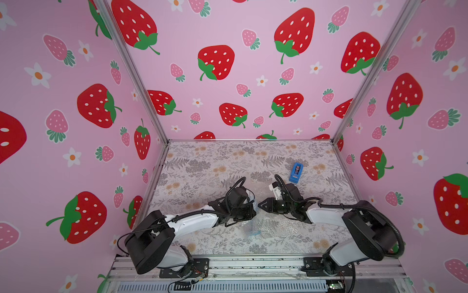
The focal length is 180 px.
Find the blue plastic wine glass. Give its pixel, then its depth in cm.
(250, 229), 79.4 cm
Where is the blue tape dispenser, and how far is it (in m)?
(297, 170), 1.026 m
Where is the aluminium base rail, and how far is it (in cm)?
(226, 273), 74.5 cm
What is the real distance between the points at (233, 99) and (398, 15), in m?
0.806
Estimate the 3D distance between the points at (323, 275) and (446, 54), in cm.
90.3
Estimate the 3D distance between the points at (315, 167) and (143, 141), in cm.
103.6
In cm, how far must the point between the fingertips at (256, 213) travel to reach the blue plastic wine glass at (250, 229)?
7.6
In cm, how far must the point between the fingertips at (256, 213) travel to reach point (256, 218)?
6.8
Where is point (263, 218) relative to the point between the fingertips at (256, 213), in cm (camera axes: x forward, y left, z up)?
5.5, -3.9, -4.3
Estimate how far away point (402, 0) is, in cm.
70.9
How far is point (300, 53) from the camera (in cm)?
85.1
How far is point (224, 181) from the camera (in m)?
1.035
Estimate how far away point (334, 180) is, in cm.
104.1
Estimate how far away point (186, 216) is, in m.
0.519
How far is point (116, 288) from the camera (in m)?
0.712
